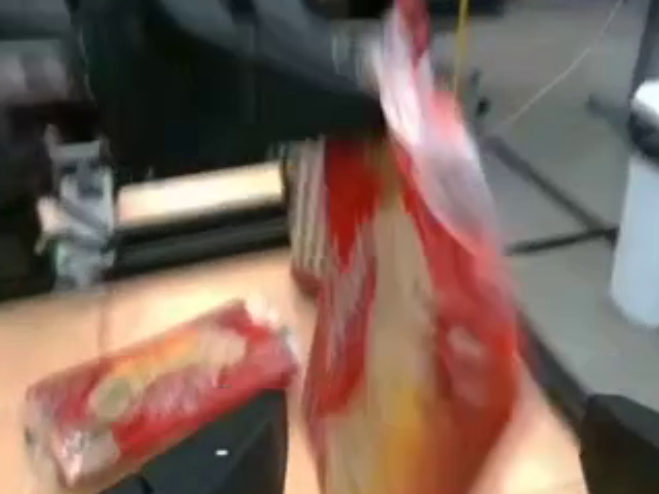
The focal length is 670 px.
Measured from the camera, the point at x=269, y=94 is 168 millimetres away.
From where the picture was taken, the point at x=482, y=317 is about 118 millimetres away.
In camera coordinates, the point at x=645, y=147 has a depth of 1532 millimetres.
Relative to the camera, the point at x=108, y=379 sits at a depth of 462 millimetres.
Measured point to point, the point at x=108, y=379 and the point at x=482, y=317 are 395 millimetres apart.
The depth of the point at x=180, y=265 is 625 millimetres.
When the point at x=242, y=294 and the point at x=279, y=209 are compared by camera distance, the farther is the point at x=279, y=209.
